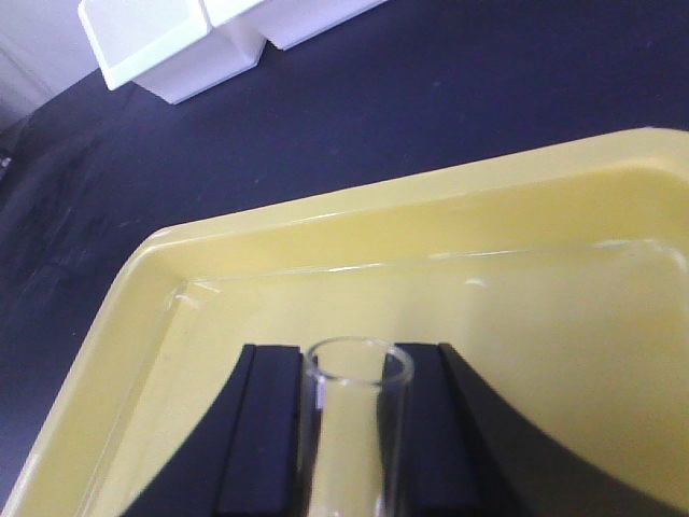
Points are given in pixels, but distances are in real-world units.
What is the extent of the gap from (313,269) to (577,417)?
5.48 inches

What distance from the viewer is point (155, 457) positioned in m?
0.269

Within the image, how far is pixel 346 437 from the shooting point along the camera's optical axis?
0.318 ft

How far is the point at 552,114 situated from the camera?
22.5 cm

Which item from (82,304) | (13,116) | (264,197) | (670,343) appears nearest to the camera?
(670,343)

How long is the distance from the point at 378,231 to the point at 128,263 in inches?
7.02

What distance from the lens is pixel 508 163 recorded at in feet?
0.606

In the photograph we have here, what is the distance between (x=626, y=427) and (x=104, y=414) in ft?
0.864

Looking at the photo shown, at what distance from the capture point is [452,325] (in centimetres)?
20.5

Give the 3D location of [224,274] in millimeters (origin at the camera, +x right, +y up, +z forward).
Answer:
(-69, -19, 307)

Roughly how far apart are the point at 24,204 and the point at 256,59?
410 millimetres

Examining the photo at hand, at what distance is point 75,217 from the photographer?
52.4 cm

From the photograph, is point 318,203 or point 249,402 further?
point 318,203

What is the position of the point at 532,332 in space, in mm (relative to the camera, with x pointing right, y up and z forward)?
(65, -31, 184)

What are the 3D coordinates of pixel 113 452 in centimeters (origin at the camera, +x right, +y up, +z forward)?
(-12.6, -11.6, 29.3)

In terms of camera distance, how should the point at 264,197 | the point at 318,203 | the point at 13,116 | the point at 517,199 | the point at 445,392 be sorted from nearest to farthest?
the point at 445,392 → the point at 517,199 → the point at 318,203 → the point at 264,197 → the point at 13,116

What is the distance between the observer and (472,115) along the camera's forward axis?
0.256 m

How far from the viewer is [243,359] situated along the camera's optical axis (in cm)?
10.4

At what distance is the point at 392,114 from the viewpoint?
0.292 meters

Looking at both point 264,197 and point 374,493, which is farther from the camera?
point 264,197

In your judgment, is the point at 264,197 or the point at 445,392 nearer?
the point at 445,392

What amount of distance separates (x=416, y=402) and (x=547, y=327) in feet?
0.353

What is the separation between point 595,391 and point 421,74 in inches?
7.59
